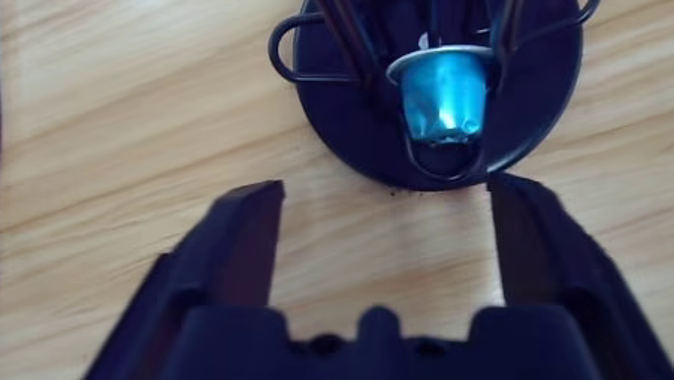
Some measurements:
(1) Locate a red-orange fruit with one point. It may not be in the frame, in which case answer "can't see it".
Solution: can't see it
(2) I'm about to grab the blue capsule at pixel <444, 96>. How wide is it (meters)? Digits only. It may not be in the frame, in which case answer "can't see it".
Solution: 0.03
